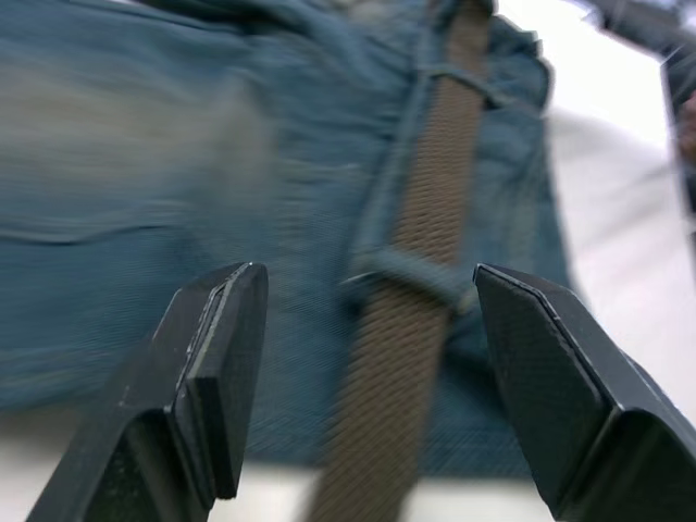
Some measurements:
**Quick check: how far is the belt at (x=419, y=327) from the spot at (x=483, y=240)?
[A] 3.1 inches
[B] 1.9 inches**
A

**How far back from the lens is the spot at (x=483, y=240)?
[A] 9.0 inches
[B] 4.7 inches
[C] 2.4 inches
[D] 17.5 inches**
A

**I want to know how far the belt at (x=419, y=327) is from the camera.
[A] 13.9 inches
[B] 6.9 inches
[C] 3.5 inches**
B

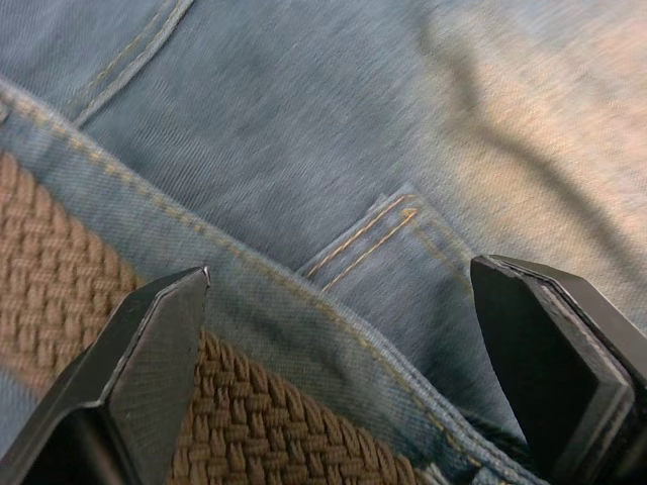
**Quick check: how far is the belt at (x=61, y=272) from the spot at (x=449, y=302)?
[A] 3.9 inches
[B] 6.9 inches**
A

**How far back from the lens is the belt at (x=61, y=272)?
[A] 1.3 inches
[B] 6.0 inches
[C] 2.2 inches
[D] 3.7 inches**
D

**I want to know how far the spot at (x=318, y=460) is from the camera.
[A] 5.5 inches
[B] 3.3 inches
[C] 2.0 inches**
B

